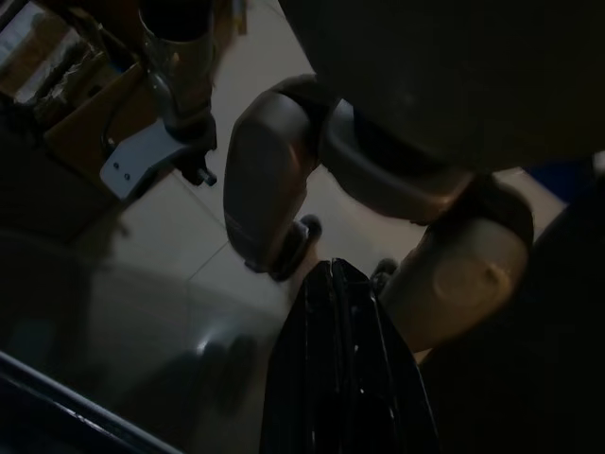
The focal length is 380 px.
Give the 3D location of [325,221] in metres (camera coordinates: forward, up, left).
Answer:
(0.937, 0.016, -0.055)

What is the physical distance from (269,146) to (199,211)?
24.77 inches

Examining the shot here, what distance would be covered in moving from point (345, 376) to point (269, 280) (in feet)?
2.830

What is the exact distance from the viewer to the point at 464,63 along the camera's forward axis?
0.443ft

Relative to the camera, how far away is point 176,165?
517 millimetres

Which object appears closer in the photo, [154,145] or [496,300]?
[496,300]

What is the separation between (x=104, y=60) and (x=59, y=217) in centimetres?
37.3

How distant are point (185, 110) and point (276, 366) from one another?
413mm

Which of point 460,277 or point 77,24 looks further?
point 77,24

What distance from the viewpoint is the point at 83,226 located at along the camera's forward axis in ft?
3.013

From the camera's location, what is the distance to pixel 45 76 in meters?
0.679

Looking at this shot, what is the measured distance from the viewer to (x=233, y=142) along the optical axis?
1.248ft

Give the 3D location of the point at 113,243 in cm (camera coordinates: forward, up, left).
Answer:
(92.4, -3.7, 46.7)

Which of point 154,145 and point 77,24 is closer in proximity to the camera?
point 154,145

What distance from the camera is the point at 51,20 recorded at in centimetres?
65.8

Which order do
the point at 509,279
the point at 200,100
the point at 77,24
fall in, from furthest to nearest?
the point at 77,24, the point at 200,100, the point at 509,279

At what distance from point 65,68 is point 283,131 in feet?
1.913

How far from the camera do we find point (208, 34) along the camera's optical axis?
0.381 m

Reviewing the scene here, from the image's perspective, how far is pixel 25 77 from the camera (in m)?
0.665

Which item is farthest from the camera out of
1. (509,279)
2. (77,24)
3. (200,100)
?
(77,24)

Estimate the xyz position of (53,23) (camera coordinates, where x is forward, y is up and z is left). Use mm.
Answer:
(661, 365, 445)

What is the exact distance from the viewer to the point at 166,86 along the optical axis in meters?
0.406

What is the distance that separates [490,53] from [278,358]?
0.122 meters
